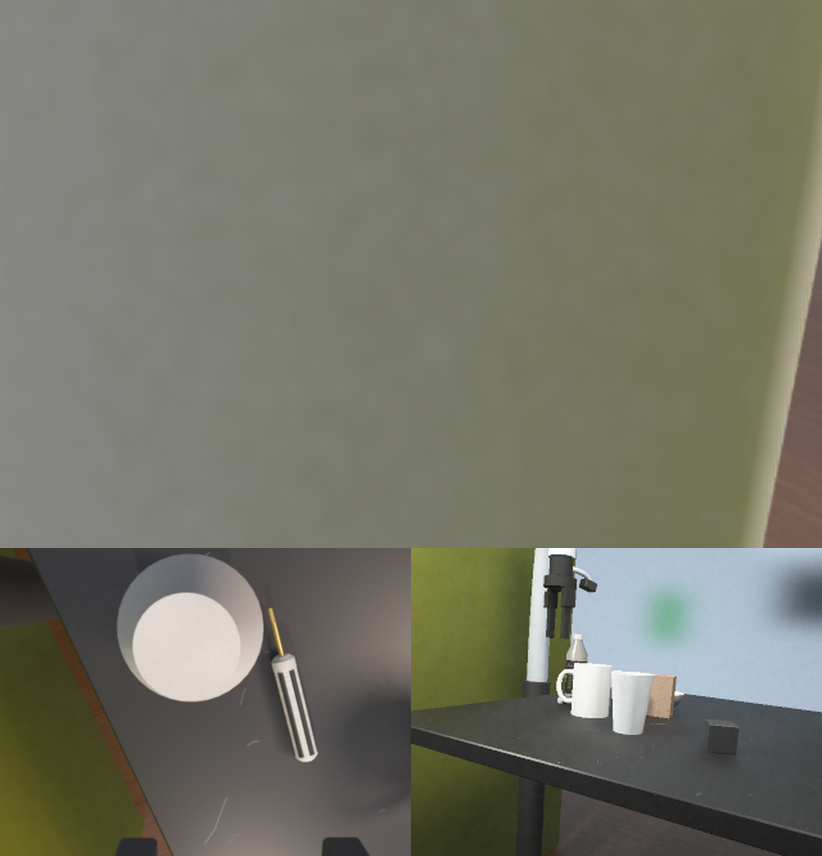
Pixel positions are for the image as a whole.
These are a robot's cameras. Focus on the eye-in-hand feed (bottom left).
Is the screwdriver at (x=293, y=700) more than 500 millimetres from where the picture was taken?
No.
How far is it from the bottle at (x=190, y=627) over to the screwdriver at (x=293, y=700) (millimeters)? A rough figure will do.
Approx. 185 millimetres.
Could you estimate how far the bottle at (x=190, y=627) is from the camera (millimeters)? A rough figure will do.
Approx. 117 millimetres.
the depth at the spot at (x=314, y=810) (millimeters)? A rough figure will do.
Approx. 329 millimetres.
